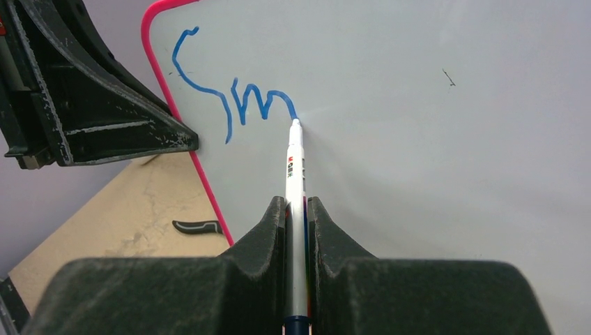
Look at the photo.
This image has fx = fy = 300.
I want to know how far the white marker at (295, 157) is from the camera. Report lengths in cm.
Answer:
16.0 centimetres or so.
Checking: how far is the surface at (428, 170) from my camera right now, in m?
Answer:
Looks like 0.186 metres.
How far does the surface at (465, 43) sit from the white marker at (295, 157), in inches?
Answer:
About 4.0 inches.
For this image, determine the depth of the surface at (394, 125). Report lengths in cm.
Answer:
That's 17.8 centimetres.
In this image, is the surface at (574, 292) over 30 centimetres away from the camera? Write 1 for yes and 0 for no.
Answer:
0
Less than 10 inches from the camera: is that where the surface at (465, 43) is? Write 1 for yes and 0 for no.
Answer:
1
